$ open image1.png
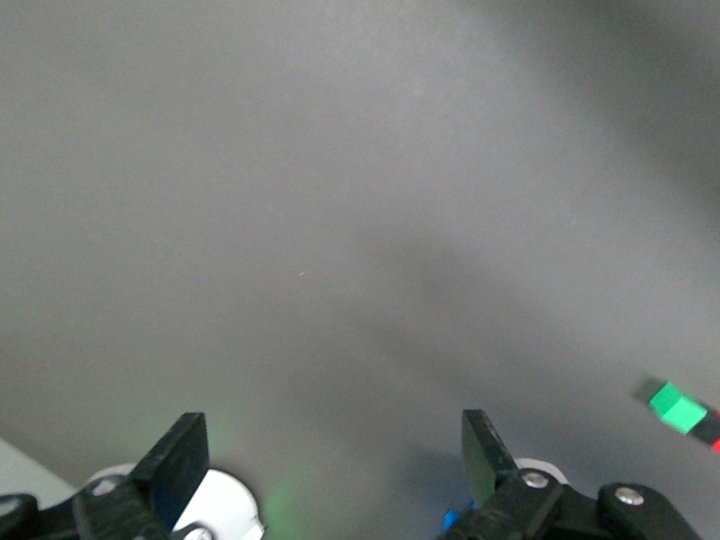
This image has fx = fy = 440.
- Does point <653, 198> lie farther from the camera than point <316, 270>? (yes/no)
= no
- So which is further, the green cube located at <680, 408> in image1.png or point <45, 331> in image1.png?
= point <45, 331> in image1.png
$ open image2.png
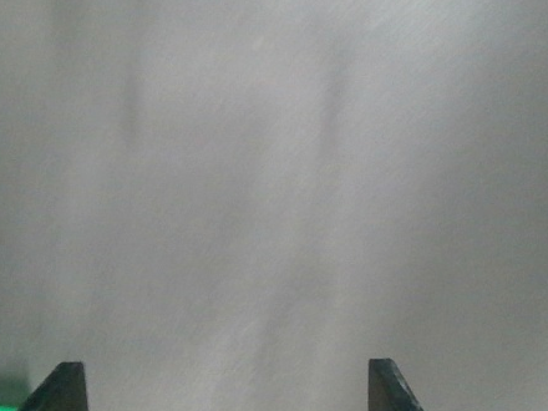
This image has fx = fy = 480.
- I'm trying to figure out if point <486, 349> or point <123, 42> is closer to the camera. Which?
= point <123, 42>
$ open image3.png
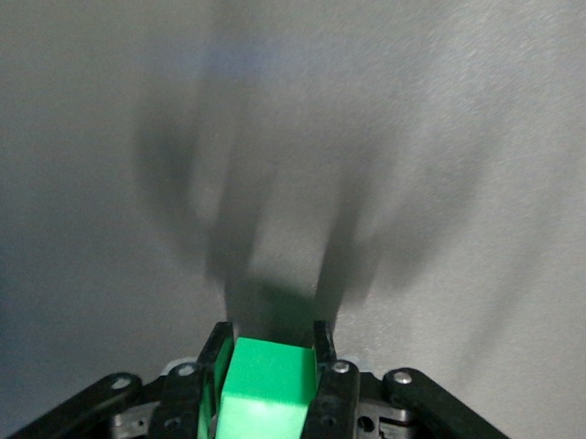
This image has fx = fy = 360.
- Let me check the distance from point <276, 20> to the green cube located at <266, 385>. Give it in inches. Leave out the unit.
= 5.2
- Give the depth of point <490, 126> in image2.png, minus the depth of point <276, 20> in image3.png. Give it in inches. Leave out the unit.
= 4.4
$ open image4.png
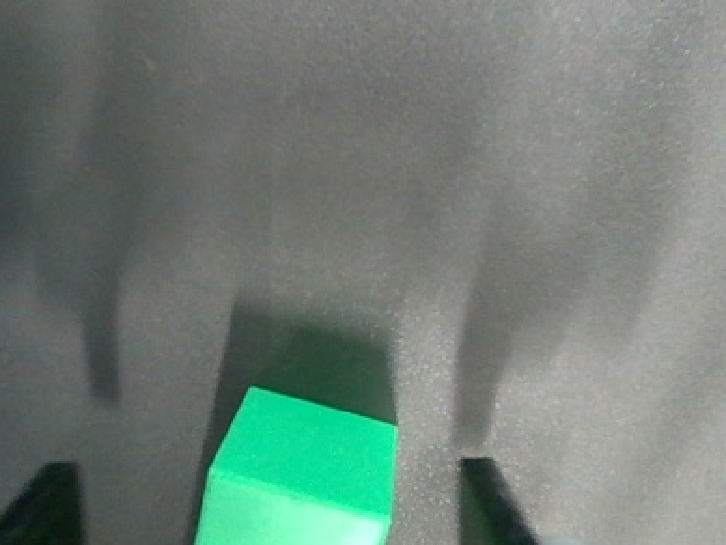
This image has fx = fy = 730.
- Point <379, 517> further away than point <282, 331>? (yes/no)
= no
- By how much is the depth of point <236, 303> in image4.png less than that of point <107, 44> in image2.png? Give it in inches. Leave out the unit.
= 2.8
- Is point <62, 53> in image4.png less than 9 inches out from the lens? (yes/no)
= yes
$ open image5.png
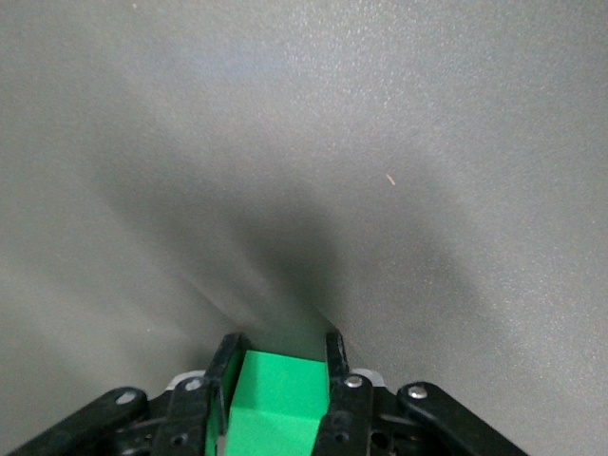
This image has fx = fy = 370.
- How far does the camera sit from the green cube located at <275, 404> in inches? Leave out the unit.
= 4.9
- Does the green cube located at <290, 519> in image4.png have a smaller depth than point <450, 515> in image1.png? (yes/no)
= yes
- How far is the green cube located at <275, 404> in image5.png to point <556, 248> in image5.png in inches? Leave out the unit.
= 4.5
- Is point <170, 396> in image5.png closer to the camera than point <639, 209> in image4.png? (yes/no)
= yes
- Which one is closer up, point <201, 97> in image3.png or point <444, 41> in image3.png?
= point <444, 41> in image3.png
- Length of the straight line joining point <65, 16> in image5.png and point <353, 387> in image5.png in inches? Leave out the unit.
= 6.2
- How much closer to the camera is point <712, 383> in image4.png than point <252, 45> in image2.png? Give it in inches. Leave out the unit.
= 2.9
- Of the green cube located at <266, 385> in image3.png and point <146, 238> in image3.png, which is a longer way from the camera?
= point <146, 238> in image3.png
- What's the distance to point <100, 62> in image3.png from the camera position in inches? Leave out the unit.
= 5.8
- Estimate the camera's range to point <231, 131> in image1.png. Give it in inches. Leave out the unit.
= 21.2
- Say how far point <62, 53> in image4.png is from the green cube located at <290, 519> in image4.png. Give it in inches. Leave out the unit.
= 4.0
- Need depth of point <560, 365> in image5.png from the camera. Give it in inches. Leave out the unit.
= 5.7
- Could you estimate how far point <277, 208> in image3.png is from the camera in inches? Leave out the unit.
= 5.9
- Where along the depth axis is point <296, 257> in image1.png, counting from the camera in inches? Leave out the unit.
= 22.7
